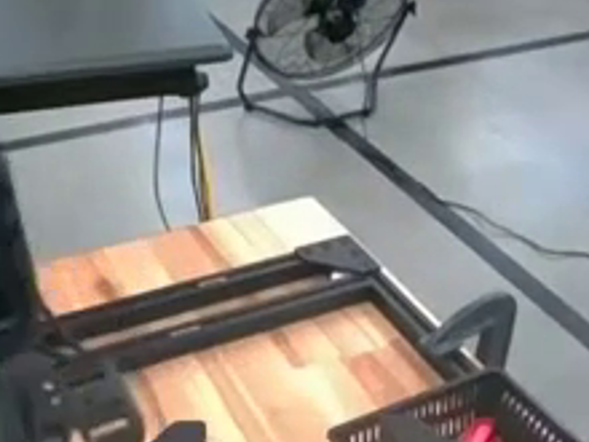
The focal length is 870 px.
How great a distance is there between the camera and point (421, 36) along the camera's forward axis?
12.402 ft

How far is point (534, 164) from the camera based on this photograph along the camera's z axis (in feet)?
9.449

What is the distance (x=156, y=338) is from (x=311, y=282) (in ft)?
0.533

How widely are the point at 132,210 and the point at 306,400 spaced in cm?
191.9

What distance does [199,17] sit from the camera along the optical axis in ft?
3.350

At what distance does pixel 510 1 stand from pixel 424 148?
1549mm

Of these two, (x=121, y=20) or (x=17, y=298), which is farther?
(x=121, y=20)

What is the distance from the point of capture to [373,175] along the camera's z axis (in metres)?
2.779

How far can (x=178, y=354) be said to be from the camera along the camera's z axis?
2.433 feet

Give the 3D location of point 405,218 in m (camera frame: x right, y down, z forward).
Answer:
(0.314, -0.002, 2.569)

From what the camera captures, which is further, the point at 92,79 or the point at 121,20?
the point at 121,20

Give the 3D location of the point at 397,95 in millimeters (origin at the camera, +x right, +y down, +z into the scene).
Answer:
(367, -454, 3289)

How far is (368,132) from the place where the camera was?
303.0 cm

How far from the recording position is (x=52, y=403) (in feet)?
1.355

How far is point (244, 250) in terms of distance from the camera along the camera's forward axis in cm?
87.2

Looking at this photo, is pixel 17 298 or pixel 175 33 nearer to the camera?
pixel 17 298

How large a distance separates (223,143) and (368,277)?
7.044 ft

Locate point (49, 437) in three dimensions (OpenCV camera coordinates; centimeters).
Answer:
(-11.8, 10.4, 40.0)

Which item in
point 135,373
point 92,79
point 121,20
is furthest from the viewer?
point 121,20

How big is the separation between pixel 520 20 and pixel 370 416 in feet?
11.902

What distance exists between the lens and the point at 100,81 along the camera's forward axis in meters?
0.919

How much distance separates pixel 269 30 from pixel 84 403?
2700mm

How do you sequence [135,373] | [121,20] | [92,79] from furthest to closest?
[121,20] → [92,79] → [135,373]
